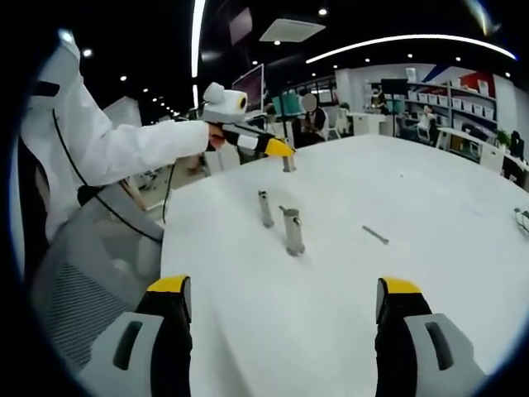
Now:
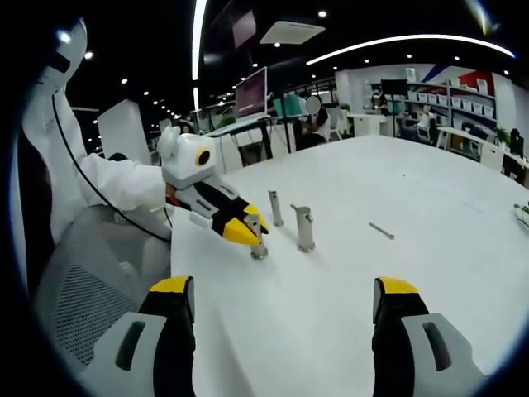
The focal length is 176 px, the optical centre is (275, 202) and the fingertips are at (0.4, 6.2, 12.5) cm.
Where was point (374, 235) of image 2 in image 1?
[367, 239]
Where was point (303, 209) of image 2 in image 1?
[292, 212]
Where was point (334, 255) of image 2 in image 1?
[325, 258]
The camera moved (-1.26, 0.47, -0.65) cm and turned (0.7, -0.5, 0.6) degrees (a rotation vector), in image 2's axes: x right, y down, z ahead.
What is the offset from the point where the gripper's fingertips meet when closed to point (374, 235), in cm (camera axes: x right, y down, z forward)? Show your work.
Match in image 1: (367, 239)
Lens distortion: too large to triangulate
Depth ~ 24.0 cm
Right of the camera ~ 15.4 cm
Down from the camera ~ 5.2 cm
Offset = (right, down, depth) - fingertips = (15.4, 5.2, 24.0) - (0.4, 6.2, 12.5) = (15.0, -1.0, 11.5) cm
Would the fingertips close on that exact spot? no
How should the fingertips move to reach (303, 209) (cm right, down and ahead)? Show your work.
Match in image 1: (292, 212)
Lens distortion: small
Without the rotation = (292, 212) rotated by (-0.7, 0.5, -0.6) degrees = (294, 214)
Shift in x = 294 - 303 = -9 px, too small to triangulate
Depth ~ 22.2 cm
Right of the camera = (x - centre x) * depth / focal length = (303 - 275) * 22.2 / 176 = 3.5 cm
Down from the camera = (y - centre y) * depth / focal length = (209 - 202) * 22.2 / 176 = 0.9 cm
Offset = (right, down, depth) - fingertips = (3.5, 0.9, 22.2) - (0.4, 6.2, 12.5) = (3.1, -5.3, 9.7) cm
Would the fingertips close on that exact spot? no
